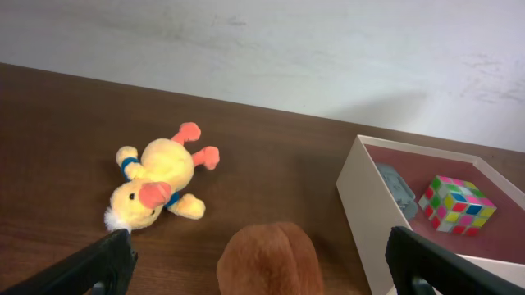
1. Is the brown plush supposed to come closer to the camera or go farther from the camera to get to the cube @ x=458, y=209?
Farther
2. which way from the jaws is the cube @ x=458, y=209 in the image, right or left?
Right
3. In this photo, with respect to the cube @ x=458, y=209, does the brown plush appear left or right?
Left
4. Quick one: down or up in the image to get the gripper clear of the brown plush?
Up
